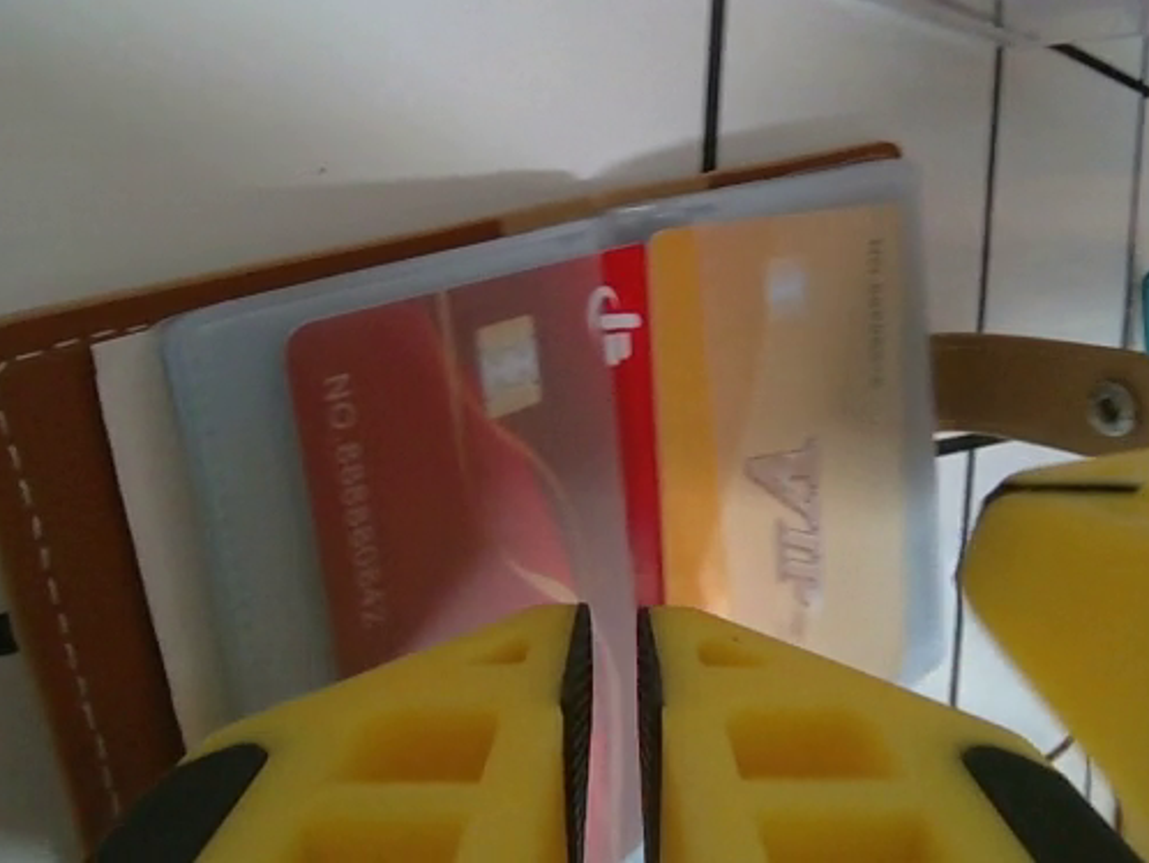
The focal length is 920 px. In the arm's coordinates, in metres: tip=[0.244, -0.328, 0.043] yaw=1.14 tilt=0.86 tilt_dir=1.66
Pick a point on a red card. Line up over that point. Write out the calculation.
Red card: at (457, 448)
Where the gripper would land: (509, 601)
Error right in the picture ≈ -0.007 m
Error up in the picture ≈ 0.019 m
Picture right, in the arm's axes = (cos(yaw), sin(yaw)) = (cos(1.14), sin(1.14)) = (0.418, 0.909)
Picture up, in the arm's axes = (-sin(yaw), cos(yaw)) = (-0.909, 0.418)
Move = error right × picture right + error up × picture up = -0.007 × (0.418, 0.909) + 0.019 × (-0.909, 0.418) = (-0.020, 0.002) m
Target = tip + move = (0.244, -0.328) + (-0.020, 0.002) = (0.224, -0.326) m
Distance to move = √((-0.020)² + 0.002²) = 0.02010 m
Lined up before moving (within 0.02 m)? 0.02010 ≥ 0.02, so no
